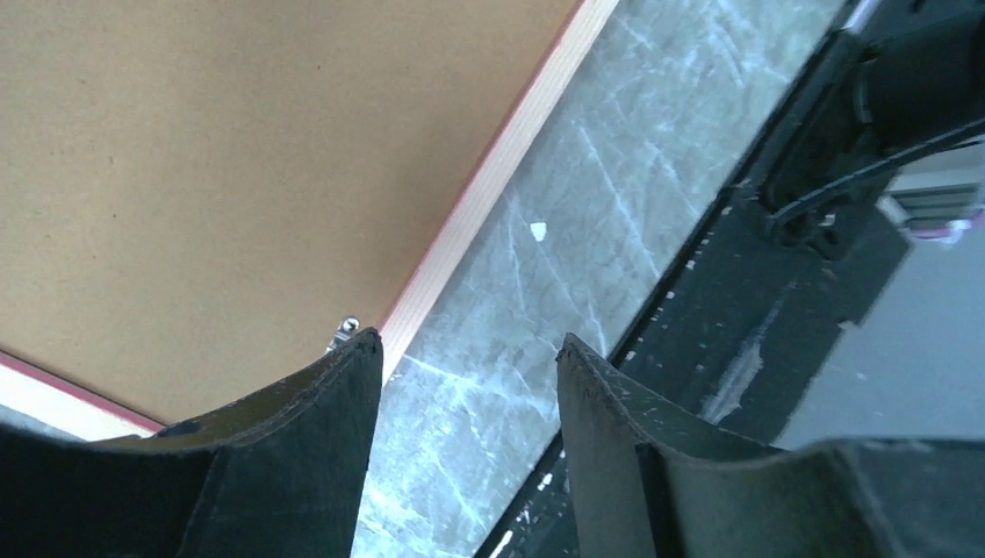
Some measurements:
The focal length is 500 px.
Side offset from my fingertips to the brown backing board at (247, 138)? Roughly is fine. 10 centimeters left, more or less.
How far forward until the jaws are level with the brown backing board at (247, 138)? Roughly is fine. Still 11 centimeters.
